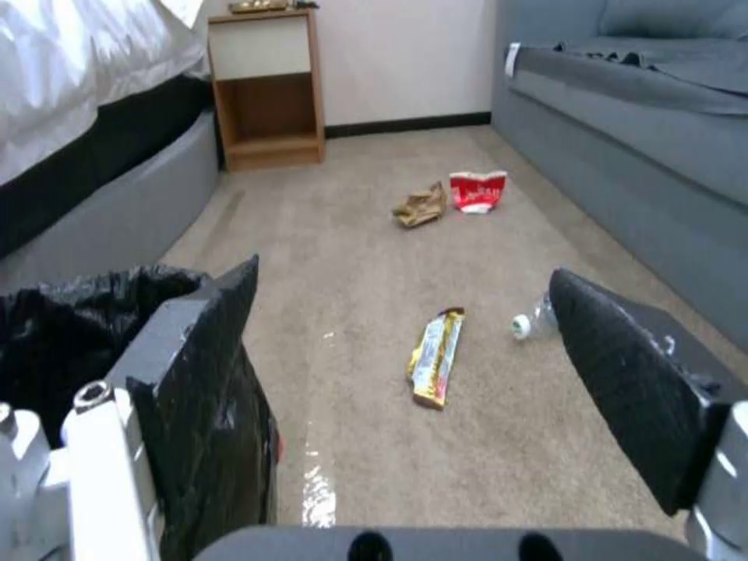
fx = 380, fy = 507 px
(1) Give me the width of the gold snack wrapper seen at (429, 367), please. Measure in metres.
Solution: 0.070
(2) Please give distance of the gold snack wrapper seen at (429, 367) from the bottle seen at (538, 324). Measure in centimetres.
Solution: 23.0
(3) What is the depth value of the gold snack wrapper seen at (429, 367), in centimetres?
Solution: 65.7
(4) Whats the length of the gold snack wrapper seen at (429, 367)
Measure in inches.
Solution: 6.9
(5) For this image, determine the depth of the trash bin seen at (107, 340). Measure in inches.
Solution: 14.6
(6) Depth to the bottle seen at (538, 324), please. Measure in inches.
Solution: 28.3
